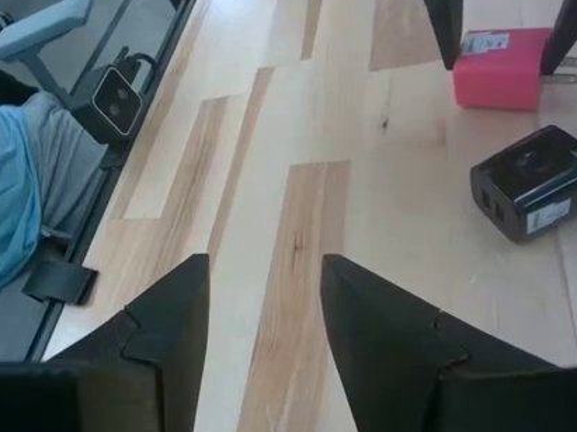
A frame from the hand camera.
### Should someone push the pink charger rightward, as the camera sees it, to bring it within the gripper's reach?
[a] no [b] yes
a

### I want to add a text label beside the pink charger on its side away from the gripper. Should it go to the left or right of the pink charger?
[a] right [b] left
a

